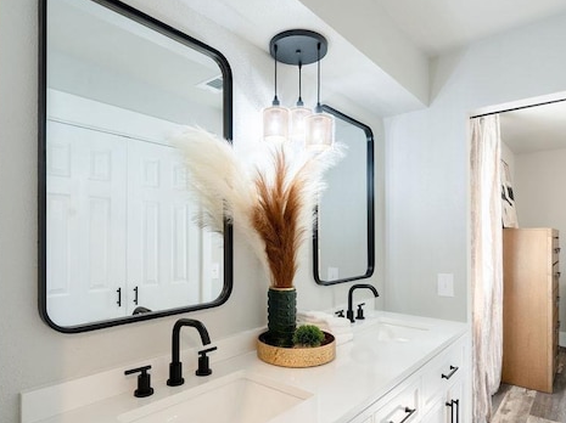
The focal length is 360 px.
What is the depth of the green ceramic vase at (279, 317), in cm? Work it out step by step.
Edges: (282, 288), (281, 347)
True size ≈ 20.5 cm
Apparent size = sqrt((282 - 281)^2 + (347 - 288)^2) = 59 px
Depth = focal length * true size / apparent size = 360 * 20.5 / 59 = 125.1 cm
